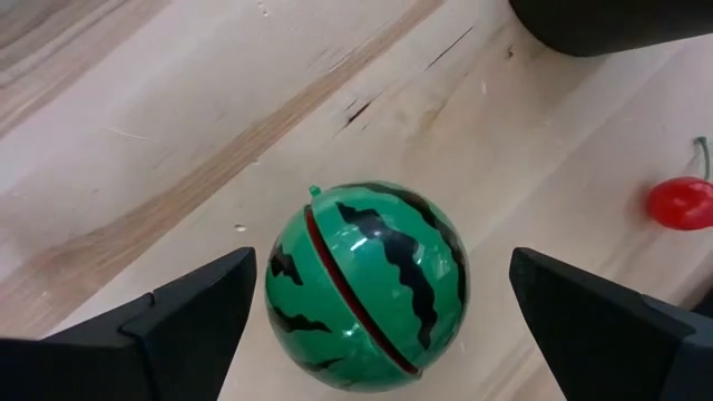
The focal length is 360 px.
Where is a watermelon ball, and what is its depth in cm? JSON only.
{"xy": [368, 279], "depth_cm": 8.6}
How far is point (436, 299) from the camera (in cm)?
8.9
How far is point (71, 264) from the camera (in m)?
0.125
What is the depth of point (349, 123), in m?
0.144
